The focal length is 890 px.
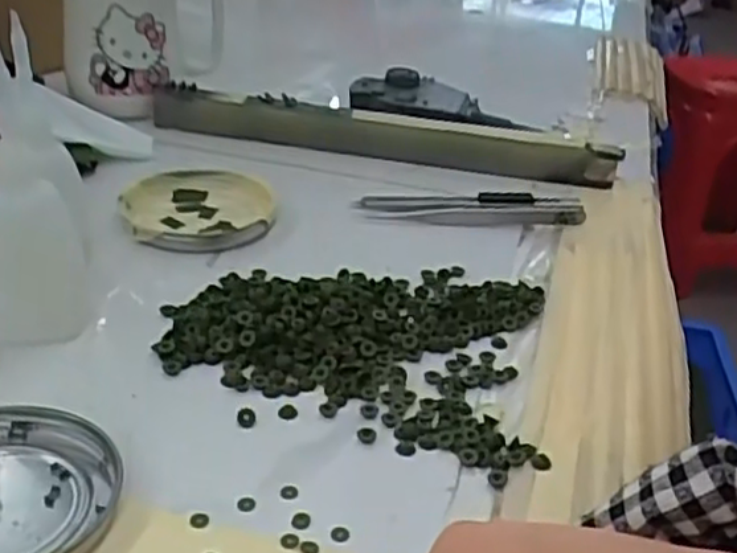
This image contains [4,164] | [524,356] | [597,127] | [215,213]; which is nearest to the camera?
[4,164]

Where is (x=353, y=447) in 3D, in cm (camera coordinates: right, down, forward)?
(-0.5, 6.3, 32.9)

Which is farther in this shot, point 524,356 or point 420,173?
point 420,173

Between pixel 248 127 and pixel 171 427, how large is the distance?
0.296 m

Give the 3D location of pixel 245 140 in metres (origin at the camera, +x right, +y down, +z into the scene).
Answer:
(-0.080, -0.088, 0.582)

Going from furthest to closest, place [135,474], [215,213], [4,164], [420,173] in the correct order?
[420,173], [215,213], [4,164], [135,474]

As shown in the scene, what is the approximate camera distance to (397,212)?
494 mm

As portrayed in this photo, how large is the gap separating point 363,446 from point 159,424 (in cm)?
7.6

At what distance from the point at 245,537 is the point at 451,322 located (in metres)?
0.148

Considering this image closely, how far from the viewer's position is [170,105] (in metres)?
0.577

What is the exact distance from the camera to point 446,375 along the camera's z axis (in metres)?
0.367

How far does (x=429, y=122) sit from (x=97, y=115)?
8.13 inches

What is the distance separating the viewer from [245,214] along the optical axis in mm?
486

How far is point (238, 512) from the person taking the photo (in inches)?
11.71

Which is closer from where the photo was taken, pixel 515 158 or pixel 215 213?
pixel 215 213

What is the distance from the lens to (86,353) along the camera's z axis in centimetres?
37.5

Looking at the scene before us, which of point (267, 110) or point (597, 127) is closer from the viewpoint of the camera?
point (267, 110)

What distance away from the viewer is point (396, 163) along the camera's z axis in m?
0.555

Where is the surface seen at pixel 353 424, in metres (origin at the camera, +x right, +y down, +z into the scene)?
(-0.006, 0.056, 0.339)

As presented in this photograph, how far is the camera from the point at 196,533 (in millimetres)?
289

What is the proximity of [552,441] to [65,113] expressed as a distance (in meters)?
0.367

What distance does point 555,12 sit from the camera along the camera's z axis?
42.39 inches
